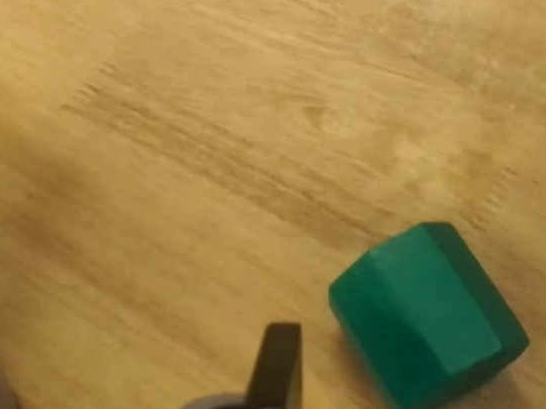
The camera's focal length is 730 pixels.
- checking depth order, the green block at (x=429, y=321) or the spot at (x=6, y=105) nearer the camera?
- The green block at (x=429, y=321) is nearer.
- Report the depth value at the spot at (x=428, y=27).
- The depth is 25.0 cm.
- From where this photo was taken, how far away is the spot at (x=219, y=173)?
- It's 23.2 cm away.
